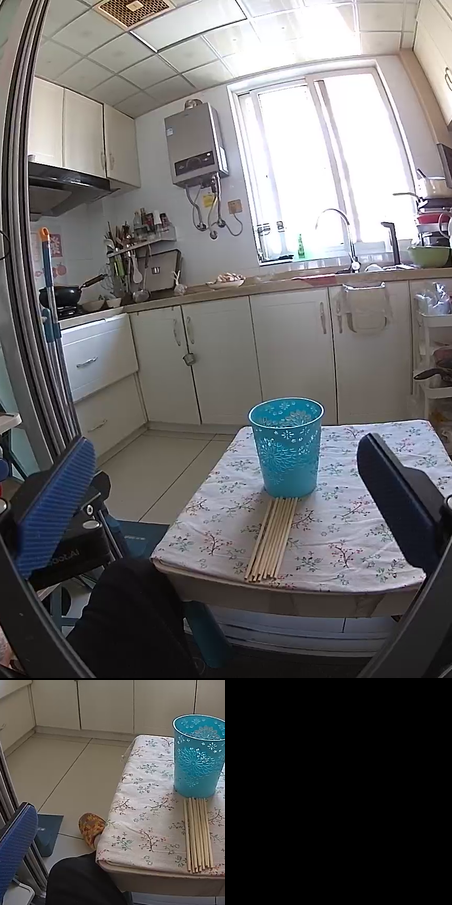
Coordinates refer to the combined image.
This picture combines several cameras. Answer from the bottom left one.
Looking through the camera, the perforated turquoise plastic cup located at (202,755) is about 454mm away.
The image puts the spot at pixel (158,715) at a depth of 1433mm.
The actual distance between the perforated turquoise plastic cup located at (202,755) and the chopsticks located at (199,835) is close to 155mm.
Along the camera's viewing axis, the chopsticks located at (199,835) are 448mm out.
